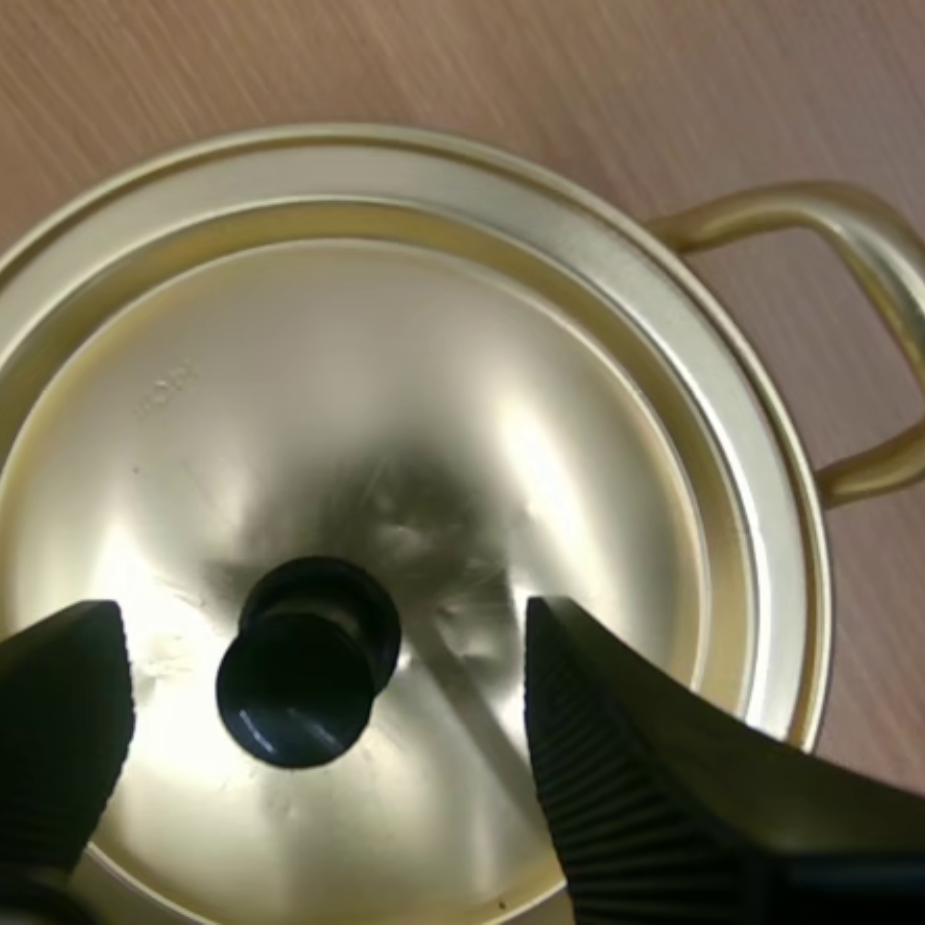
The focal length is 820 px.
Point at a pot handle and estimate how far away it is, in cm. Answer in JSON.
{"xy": [865, 230], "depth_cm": 11.4}
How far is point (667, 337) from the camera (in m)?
0.139
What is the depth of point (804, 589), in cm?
13.7
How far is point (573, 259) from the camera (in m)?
0.141
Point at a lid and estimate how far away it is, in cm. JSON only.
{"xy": [383, 351], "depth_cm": 14.5}
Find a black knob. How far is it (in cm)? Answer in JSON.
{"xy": [307, 665], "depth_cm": 11.5}
